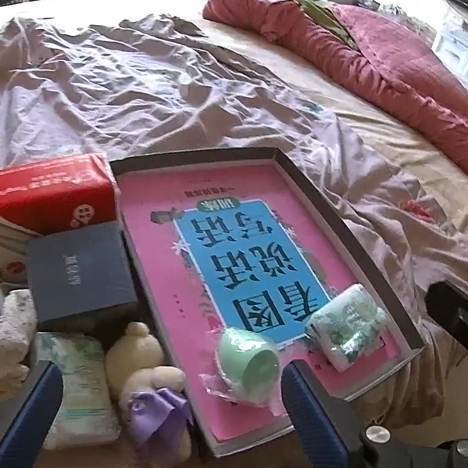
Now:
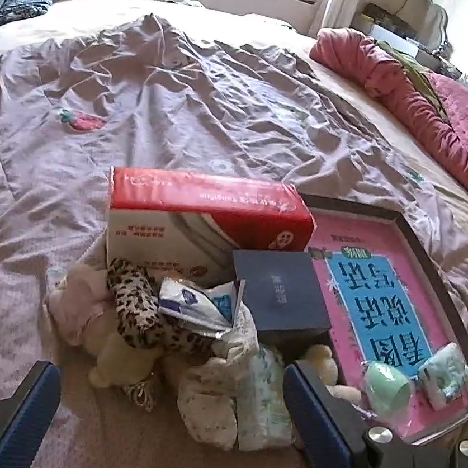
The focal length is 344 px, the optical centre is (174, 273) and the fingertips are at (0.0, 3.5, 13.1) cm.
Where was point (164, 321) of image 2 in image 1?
out of view
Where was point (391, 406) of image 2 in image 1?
[244, 383]
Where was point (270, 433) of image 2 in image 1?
[64, 430]
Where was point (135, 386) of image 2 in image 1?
out of view
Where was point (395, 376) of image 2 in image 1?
[246, 344]
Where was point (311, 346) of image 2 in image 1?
[128, 325]
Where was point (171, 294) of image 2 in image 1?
out of view
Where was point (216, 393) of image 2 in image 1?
out of view
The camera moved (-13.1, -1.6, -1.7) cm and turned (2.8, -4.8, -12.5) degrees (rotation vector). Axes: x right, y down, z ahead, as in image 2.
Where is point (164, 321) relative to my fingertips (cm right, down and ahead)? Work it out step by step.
Same point in image 1: out of view, so can't triangulate
Depth ≈ 19.6 cm
Right of the camera = (x - centre x) × depth / focal length = (164 - 174) × 19.6 / 344 = -0.6 cm
Down from the camera = (y - centre y) × depth / focal length = (321 - 273) × 19.6 / 344 = 2.7 cm
Offset = (right, down, depth) - fingertips = (-0.6, 2.7, 19.6) - (0.0, 3.5, 13.1) = (-0.6, -0.8, 6.5) cm
Between the fingers? no
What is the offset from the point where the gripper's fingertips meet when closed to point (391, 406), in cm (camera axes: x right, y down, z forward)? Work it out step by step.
Same point in image 1: (244, 383)
Lens distortion: too large to triangulate
Depth ≈ 22.4 cm
Right of the camera ≈ 17.7 cm
Down from the camera ≈ 10.9 cm
Offset = (right, down, depth) - fingertips = (17.7, 10.9, 22.4) - (0.0, 3.5, 13.1) = (17.7, 7.4, 9.3) cm
Between the fingers? no
